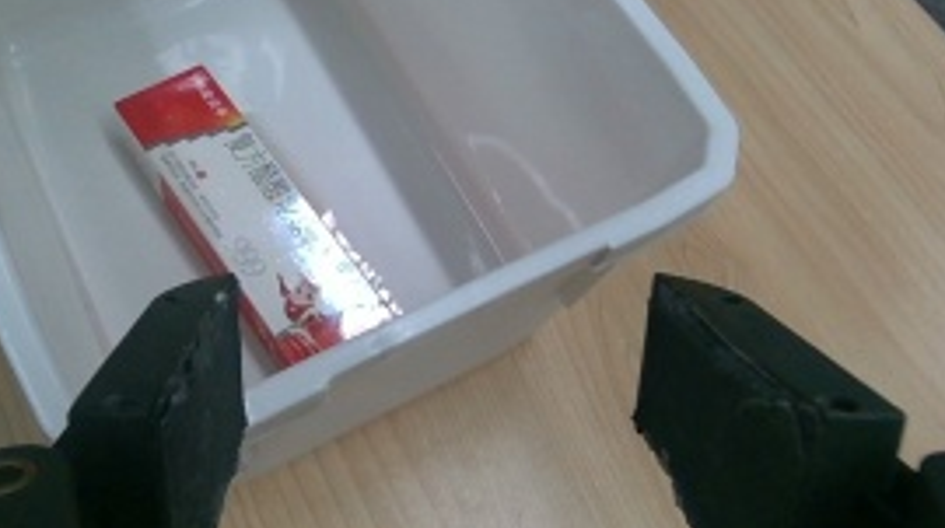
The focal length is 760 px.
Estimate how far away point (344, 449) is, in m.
0.278
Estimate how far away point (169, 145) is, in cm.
28.9
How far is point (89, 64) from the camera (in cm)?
32.8
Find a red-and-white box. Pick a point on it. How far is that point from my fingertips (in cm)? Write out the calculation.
Where the fingertips would meet: pixel (436, 330), depth ≈ 11.2 cm
Red-and-white box: pixel (253, 211), depth ≈ 28.1 cm
Ahead = object depth - fingertip depth = 28.1 - 11.2 = 16.9 cm
Right of the fingertips ≈ -5.4 cm
Down from the fingertips ≈ -3.4 cm
Total distance = √(ahead² + right² + down²) = √(16.9² + (-5.4)² + (-3.4)²) = 18.1 cm
